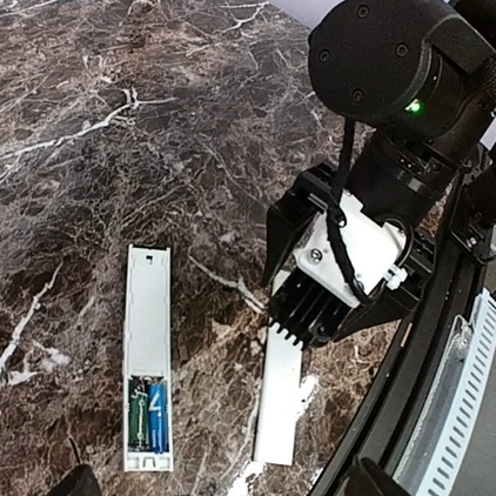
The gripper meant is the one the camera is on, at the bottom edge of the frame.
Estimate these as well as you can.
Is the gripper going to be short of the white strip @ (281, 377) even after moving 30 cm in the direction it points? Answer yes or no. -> no
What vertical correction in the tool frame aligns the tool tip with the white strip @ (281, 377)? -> down: 10.1 cm
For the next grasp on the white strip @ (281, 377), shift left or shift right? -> right
